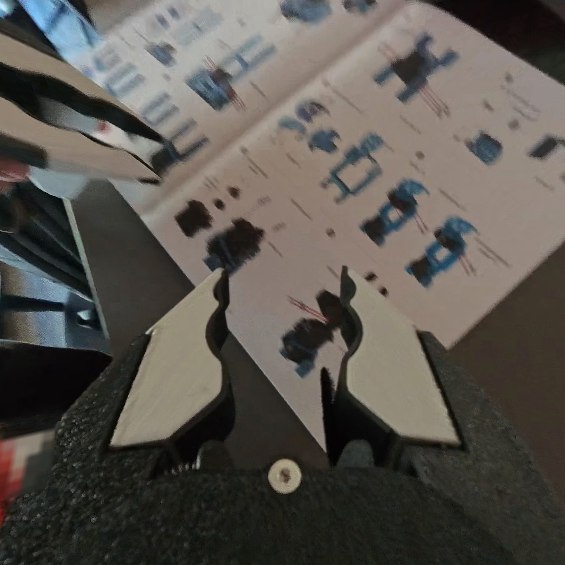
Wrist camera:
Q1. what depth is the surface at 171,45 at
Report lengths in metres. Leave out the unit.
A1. 0.275

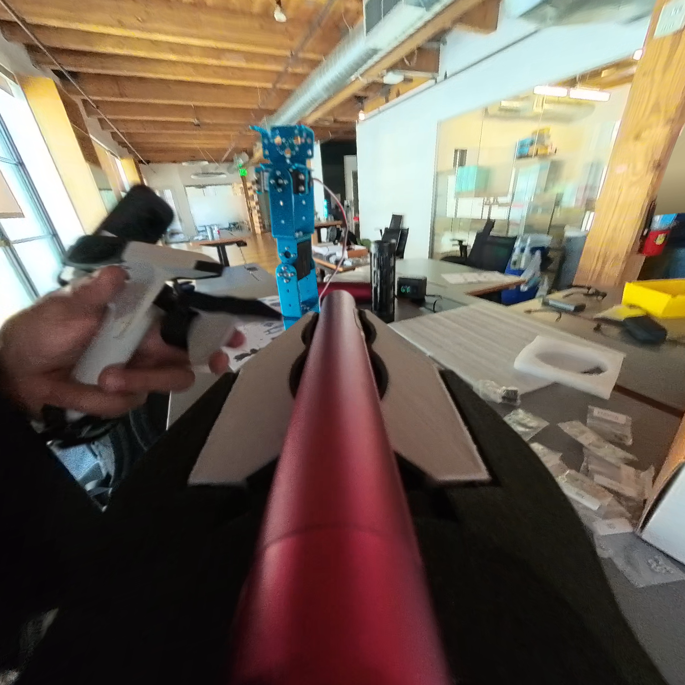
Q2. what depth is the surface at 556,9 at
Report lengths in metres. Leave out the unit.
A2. 2.001

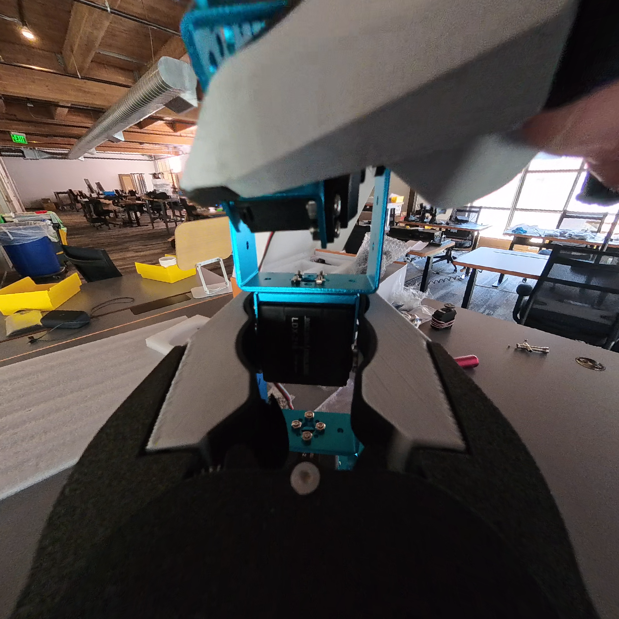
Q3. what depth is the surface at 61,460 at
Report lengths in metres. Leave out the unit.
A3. 0.280

